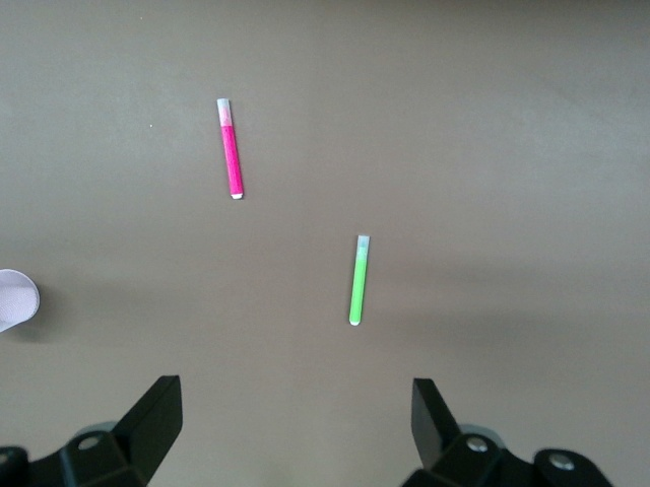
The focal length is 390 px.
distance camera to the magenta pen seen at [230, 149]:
53.5 centimetres
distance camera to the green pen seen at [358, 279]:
56.8 centimetres
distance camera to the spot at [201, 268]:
57.1 centimetres
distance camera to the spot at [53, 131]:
53.8 centimetres
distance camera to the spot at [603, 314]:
58.2 centimetres
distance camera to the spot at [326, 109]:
53.3 centimetres
